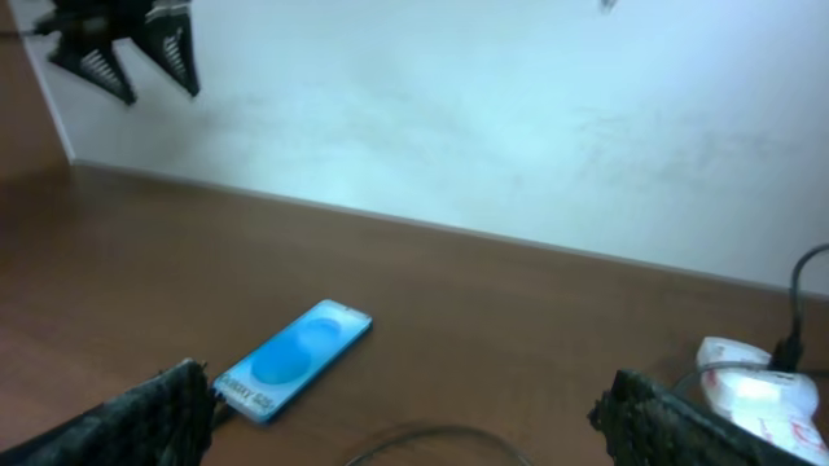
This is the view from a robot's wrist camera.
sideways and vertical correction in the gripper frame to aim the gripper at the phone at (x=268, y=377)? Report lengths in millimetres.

Left: 132 millimetres, down: 211 millimetres

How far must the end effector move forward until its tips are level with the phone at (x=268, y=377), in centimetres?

22.2 centimetres

